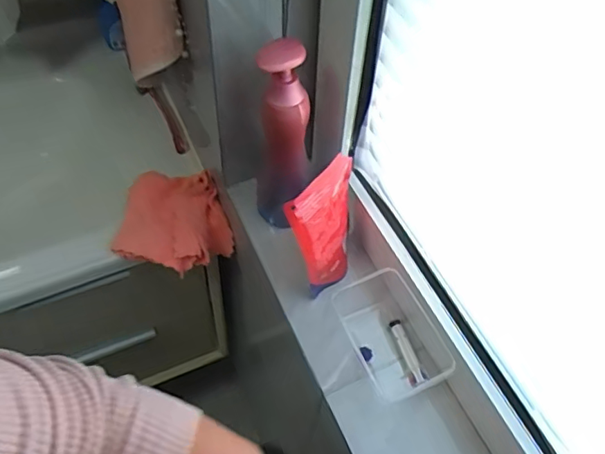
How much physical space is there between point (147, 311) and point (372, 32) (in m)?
0.628

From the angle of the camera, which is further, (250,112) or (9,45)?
(9,45)

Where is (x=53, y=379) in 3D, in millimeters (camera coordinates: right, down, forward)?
(-154, 94, 339)

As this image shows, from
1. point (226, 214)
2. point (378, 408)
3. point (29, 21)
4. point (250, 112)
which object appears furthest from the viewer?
point (29, 21)

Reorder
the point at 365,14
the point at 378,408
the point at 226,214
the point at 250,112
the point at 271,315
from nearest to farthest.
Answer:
the point at 365,14 < the point at 378,408 < the point at 250,112 < the point at 226,214 < the point at 271,315

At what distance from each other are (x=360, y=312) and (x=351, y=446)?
0.142m

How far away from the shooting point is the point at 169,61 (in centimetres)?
61.7

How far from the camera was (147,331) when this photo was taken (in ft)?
3.148

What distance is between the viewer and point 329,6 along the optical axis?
537mm

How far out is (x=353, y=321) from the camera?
61.5cm

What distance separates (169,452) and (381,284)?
0.337 m

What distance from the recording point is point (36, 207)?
94.2cm

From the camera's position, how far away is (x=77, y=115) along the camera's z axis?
36.85 inches

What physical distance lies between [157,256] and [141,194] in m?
0.089

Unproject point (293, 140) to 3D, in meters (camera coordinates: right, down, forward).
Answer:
(-0.009, -0.089, 0.568)

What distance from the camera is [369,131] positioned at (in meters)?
0.584

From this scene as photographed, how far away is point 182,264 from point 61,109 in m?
0.401

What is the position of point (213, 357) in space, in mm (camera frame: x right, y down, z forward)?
(-189, 277, 1164)

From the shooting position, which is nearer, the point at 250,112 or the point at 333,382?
the point at 333,382

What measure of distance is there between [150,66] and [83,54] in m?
0.369

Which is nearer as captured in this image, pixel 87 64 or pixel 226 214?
pixel 226 214

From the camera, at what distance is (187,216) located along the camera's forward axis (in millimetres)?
732

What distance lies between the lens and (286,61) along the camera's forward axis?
0.486 metres
